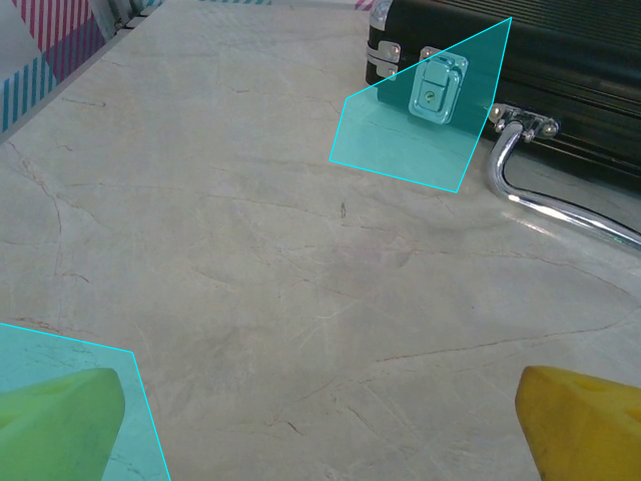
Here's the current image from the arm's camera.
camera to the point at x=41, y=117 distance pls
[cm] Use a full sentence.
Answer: As far as I can tell, the point at x=41, y=117 is 27.1 cm from the camera.
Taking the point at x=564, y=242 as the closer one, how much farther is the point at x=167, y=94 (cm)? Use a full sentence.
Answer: Compared with the point at x=564, y=242, the point at x=167, y=94 is farther from the lens by 9.4 cm.
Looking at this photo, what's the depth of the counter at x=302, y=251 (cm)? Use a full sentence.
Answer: From the viewpoint of this photo, the counter at x=302, y=251 is 19.1 cm away.
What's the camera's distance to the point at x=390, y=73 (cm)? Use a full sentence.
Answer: Seen from the camera, the point at x=390, y=73 lies at a depth of 23.4 cm.
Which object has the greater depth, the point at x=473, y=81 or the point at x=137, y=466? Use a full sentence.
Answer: In terms of distance to the camera, between the point at x=473, y=81 and the point at x=137, y=466 the larger belongs to the point at x=473, y=81.
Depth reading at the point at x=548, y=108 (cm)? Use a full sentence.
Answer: The point at x=548, y=108 sits 19.5 cm from the camera.
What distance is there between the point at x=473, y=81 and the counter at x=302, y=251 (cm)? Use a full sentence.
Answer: A straight line from the point at x=473, y=81 to the counter at x=302, y=251 would be 12.8 cm long.
